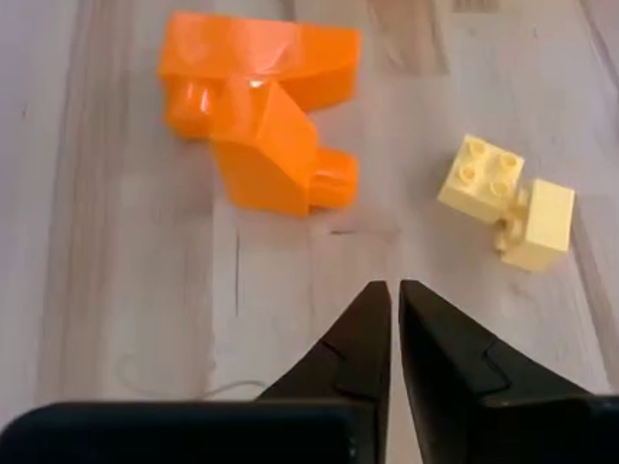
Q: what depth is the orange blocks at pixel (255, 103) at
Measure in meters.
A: 0.18
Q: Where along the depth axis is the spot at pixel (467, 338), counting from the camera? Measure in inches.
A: 3
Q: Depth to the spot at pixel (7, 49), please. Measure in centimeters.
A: 27
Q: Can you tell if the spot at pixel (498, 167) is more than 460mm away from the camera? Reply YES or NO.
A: NO
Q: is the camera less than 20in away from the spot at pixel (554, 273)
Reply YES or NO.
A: YES
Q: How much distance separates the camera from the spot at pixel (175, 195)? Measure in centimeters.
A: 23
